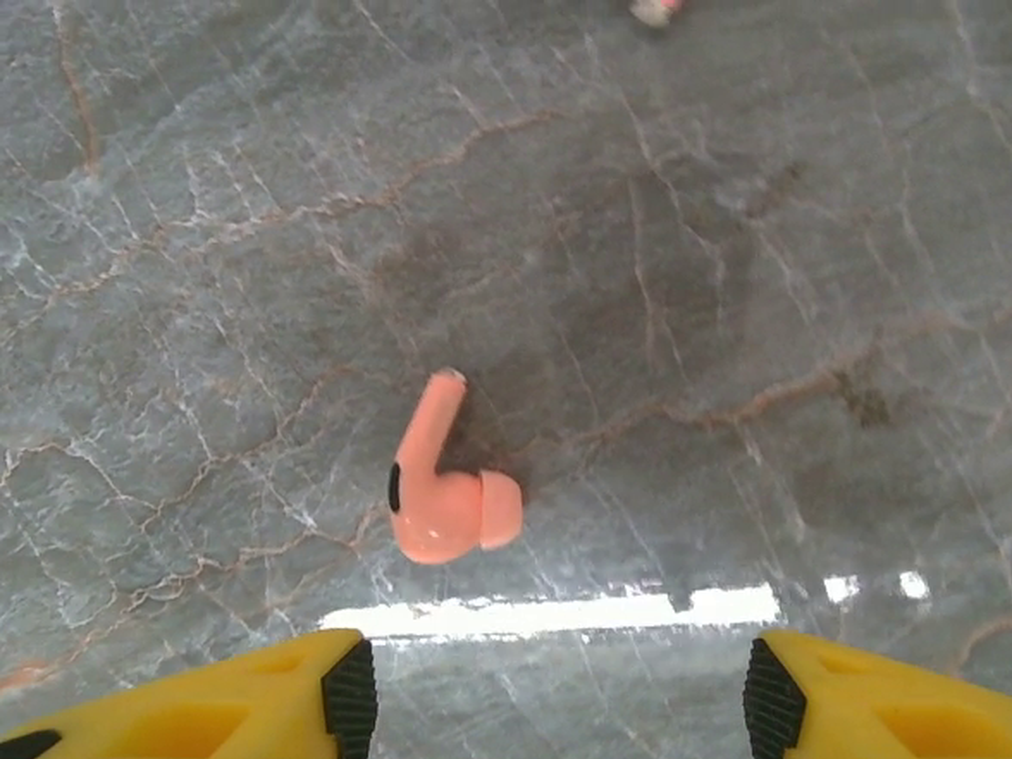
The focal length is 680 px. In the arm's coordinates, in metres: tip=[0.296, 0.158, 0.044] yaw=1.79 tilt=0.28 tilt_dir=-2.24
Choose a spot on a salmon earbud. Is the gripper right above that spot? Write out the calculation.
Salmon earbud: pixel (444, 515)
Where the gripper would land: (588, 563)
Offset right in the picture ≈ -0.022 m
Offset up in the picture ≈ 0.013 m
Picture right, in the arm's axes = (cos(yaw), sin(yaw)) = (cos(1.79), sin(1.79)) = (-0.217, 0.976)
Picture up, in the arm's axes = (-sin(yaw), cos(yaw)) = (-0.976, -0.217)
Move = offset right · picture right + offset up · picture up = -0.022 · (-0.217, 0.976) + 0.013 · (-0.976, -0.217) = (-0.008, -0.024) m
Goal = tip + move = (0.296, 0.158) + (-0.008, -0.024) = (0.288, 0.134) m
Length of the move = √((-0.008)² + (-0.024)²) = 0.025 m
Lined up (within 0.02 m)? 0.025 ≥ 0.02, so no
